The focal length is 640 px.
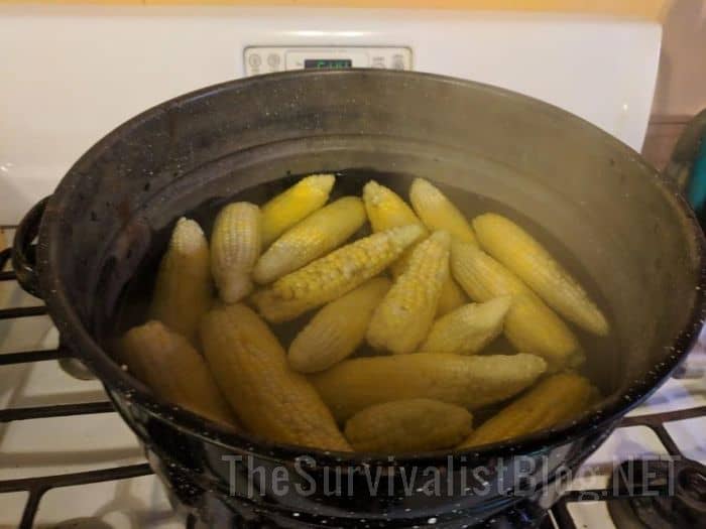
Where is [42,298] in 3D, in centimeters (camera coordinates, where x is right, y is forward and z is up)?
(-18, 38, -2)

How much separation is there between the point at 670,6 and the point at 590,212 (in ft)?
1.13

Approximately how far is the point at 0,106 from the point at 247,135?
272 mm

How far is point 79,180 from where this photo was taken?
45cm

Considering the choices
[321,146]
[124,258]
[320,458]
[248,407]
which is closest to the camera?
[320,458]

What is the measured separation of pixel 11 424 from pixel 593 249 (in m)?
0.56

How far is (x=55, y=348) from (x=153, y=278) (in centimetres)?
17

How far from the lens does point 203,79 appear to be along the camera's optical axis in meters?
0.68

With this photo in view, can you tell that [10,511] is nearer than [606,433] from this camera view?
No

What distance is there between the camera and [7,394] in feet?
2.01

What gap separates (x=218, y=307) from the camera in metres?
0.55

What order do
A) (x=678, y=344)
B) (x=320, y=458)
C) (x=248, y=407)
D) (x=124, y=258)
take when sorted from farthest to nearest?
(x=124, y=258) → (x=248, y=407) → (x=678, y=344) → (x=320, y=458)

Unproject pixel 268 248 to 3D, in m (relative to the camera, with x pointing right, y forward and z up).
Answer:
(-0.08, 0.60, 0.02)

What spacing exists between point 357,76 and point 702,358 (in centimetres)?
45

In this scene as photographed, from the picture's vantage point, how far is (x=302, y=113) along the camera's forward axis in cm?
63

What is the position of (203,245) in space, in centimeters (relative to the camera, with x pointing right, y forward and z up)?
(-14, 58, 2)

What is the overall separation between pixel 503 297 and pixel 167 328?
10.8 inches

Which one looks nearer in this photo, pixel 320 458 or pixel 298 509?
pixel 320 458

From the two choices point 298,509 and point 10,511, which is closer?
point 298,509

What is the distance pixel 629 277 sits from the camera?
0.54m

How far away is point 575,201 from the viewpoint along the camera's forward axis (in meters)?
0.60

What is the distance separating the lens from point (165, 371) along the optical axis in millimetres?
468

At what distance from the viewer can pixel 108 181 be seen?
19.8 inches
